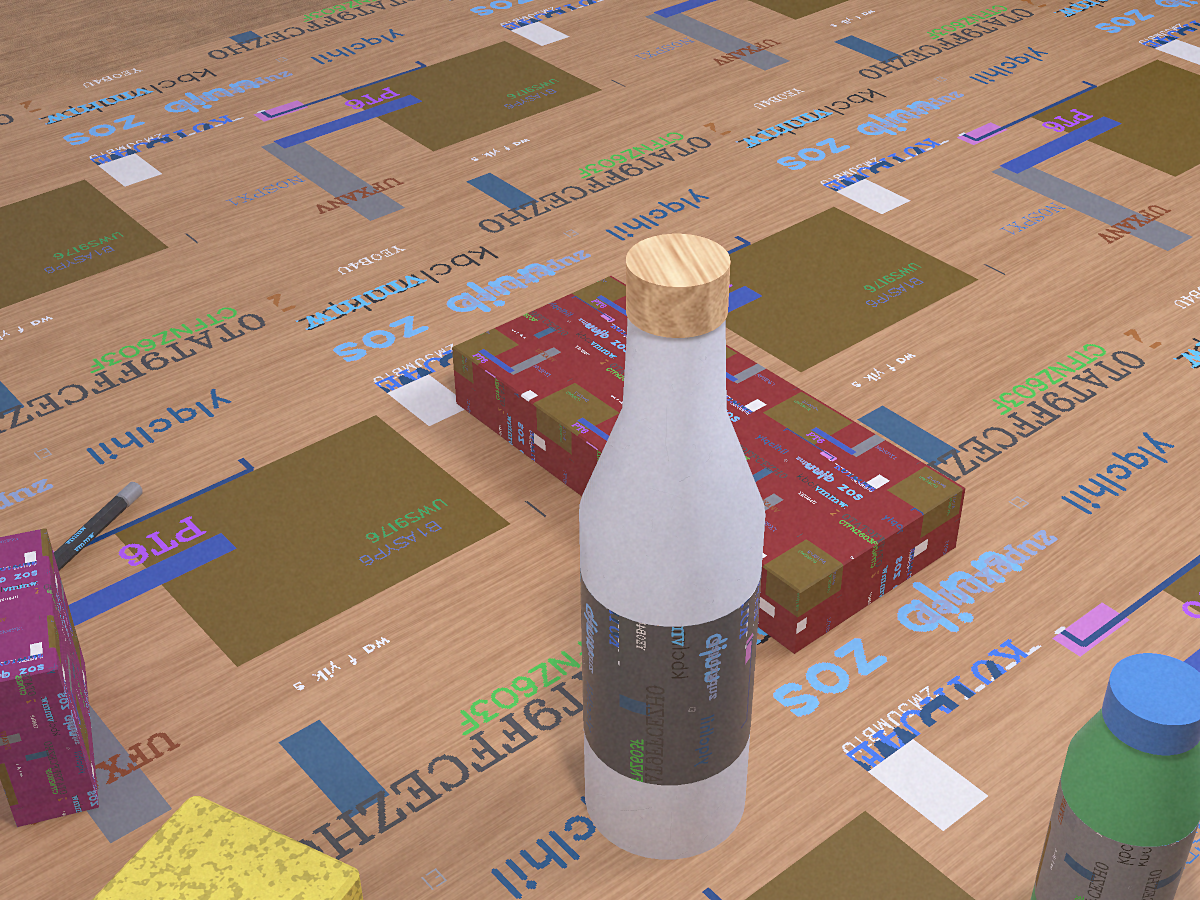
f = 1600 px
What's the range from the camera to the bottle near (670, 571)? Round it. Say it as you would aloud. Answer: Nineteen inches
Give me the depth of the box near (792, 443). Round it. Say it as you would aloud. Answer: Twenty-eight inches
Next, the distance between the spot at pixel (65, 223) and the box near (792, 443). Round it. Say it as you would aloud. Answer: Nineteen inches
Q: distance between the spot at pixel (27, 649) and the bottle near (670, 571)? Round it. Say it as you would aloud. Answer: Nine inches
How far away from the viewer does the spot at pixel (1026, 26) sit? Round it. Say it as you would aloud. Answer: Forty-six inches
